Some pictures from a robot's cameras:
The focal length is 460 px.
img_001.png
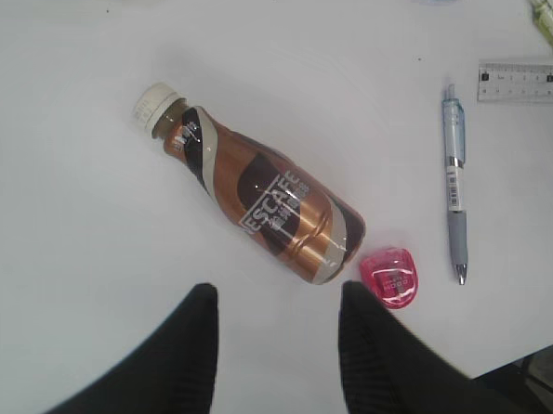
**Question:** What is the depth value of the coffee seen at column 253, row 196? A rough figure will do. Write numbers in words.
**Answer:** Twenty-eight centimetres.

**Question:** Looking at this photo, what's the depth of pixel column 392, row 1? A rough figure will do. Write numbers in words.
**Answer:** Thirty-four centimetres.

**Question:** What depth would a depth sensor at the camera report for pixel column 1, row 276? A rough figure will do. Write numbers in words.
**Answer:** Thirty-one centimetres.

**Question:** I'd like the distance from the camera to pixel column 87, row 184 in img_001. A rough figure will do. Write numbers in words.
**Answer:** Thirty-two centimetres.

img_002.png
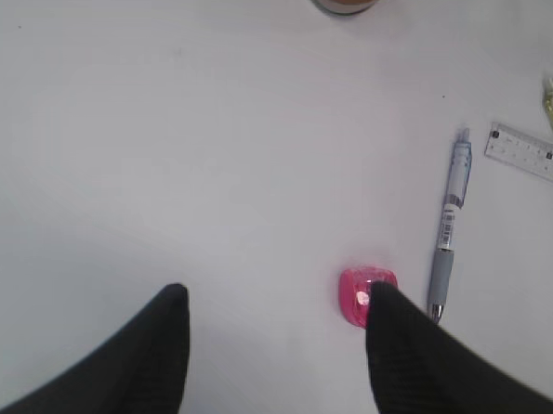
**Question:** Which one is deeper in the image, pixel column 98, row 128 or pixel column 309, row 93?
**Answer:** Pixel column 309, row 93.

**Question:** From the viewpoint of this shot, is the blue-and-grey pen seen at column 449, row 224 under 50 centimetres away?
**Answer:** Yes.

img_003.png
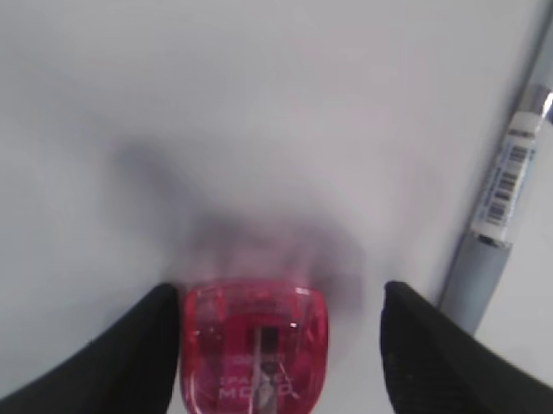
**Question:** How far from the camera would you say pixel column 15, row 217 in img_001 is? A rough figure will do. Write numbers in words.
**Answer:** Thirty-one centimetres.

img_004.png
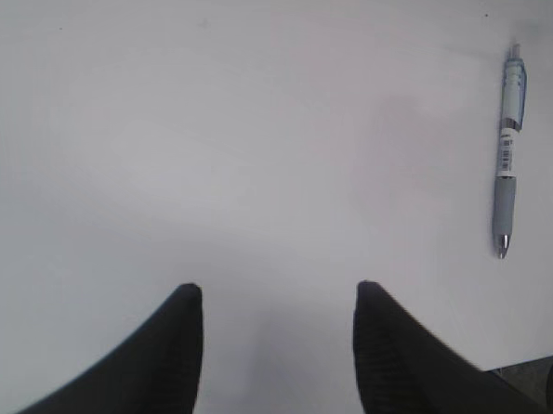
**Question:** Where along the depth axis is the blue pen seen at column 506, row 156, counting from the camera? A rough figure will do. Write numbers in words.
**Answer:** Thirty-one centimetres.

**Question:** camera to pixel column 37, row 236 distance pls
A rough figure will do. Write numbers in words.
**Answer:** Twenty-eight centimetres.

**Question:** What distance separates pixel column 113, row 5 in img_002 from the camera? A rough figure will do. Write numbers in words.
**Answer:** Twenty-eight centimetres.

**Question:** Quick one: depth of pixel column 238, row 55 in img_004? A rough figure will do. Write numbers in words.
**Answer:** Thirty centimetres.

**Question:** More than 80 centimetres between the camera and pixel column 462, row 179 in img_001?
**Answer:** No.

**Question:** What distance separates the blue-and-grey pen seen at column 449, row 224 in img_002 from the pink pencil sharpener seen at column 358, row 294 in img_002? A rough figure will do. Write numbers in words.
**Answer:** Nine centimetres.

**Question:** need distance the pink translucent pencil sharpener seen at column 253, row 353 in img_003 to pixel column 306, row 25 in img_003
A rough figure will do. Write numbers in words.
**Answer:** Eight centimetres.

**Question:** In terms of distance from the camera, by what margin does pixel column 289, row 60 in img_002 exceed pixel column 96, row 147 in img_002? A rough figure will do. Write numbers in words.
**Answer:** Four centimetres.

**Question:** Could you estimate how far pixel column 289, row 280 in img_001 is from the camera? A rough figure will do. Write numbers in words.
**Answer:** Thirty-four centimetres.

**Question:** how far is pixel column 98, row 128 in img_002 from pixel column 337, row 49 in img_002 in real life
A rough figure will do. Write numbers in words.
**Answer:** Seventeen centimetres.

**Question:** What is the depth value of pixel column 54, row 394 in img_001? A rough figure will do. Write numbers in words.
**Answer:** Thirty-two centimetres.

